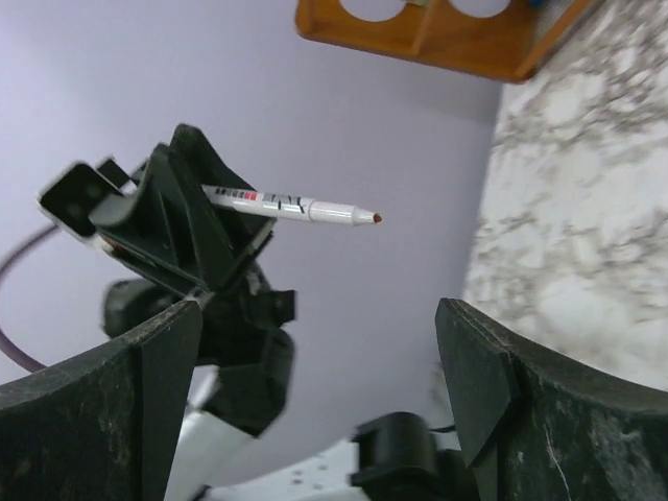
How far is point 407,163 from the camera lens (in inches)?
27.91

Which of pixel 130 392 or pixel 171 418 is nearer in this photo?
pixel 130 392

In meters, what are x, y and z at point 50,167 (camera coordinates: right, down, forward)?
(-0.431, -0.126, 0.690)

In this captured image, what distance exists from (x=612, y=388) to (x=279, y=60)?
71.4cm

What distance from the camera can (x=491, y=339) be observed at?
10.4 centimetres

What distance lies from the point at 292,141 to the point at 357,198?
13.4cm

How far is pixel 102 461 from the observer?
86 mm

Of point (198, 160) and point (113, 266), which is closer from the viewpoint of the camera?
point (198, 160)

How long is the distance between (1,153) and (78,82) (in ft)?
0.521

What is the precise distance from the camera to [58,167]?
27.21 inches

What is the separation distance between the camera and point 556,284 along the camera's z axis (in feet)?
1.393

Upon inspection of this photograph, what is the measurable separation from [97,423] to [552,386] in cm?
8.2

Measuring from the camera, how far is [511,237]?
54.4cm

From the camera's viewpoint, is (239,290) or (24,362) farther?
(24,362)

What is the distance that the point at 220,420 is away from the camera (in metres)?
0.374

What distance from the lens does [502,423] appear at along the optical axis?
93 mm

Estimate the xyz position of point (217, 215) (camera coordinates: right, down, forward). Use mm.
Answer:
(-61, -18, 240)

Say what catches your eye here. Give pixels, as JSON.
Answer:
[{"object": "white pen", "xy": [291, 205]}]
